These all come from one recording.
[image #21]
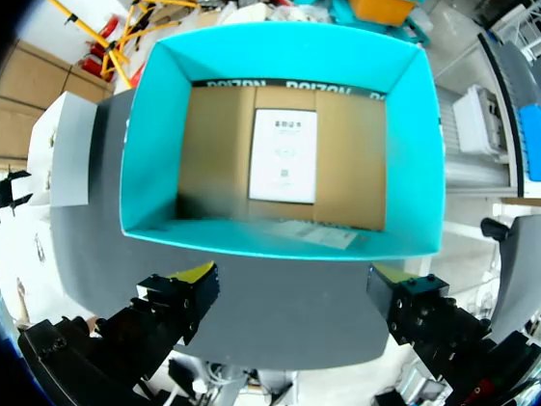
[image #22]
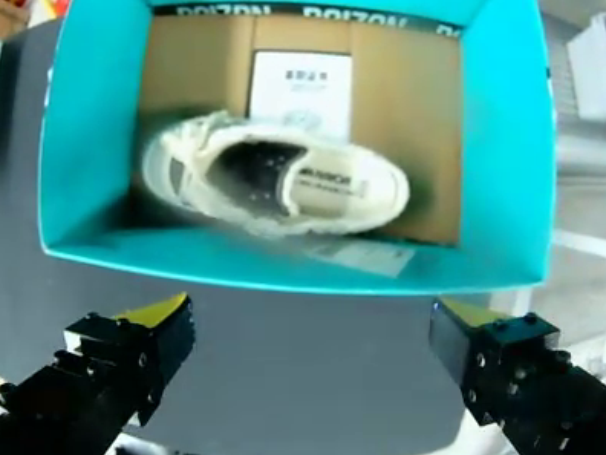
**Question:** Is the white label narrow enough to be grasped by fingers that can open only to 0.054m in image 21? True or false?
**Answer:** false

